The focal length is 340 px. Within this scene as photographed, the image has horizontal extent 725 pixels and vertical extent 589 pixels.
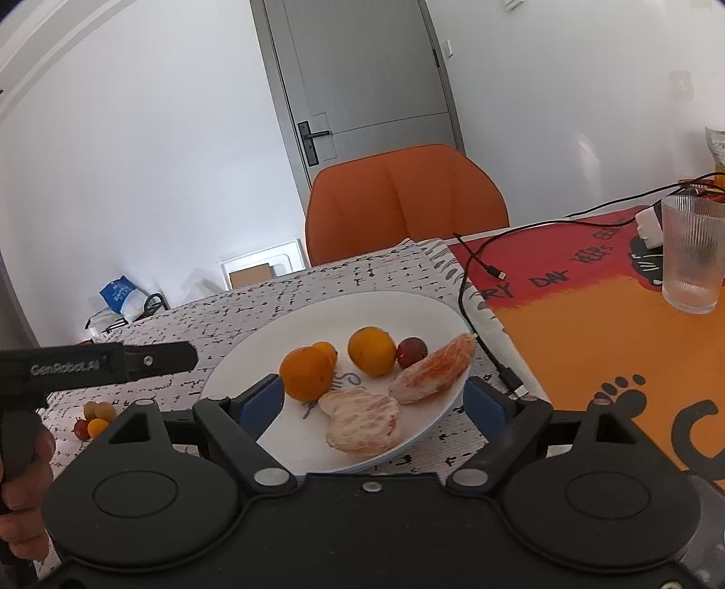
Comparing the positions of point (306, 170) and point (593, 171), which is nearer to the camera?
point (593, 171)

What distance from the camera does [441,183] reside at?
78.7cm

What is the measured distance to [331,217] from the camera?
740 millimetres

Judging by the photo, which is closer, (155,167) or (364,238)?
(364,238)

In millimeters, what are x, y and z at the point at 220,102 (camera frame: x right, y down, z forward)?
(-791, -1023, 1415)

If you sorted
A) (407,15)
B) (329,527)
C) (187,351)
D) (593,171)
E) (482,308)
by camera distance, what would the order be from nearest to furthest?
(329,527), (187,351), (482,308), (593,171), (407,15)

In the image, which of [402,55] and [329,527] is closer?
[329,527]

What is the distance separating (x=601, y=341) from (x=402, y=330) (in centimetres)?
17.5

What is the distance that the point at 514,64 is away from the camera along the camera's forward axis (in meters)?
0.842

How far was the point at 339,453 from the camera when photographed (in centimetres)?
19.3

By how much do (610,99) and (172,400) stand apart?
959mm

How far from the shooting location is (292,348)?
30.4cm

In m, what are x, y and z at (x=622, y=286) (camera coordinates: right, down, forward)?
(0.274, -0.014, 0.296)

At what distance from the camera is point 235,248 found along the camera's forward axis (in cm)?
174.2

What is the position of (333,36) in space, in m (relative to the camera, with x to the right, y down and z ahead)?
(-0.196, -1.329, 1.326)

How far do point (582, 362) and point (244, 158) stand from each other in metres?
1.747

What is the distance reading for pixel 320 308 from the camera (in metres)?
0.324

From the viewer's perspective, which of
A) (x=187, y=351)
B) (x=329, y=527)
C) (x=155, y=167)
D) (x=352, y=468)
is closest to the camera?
(x=329, y=527)

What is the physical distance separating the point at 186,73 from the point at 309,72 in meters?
0.698

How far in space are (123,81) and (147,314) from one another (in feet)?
4.669

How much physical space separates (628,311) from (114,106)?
234.8 cm

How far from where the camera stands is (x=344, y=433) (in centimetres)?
17.0

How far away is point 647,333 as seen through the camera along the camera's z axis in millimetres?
222
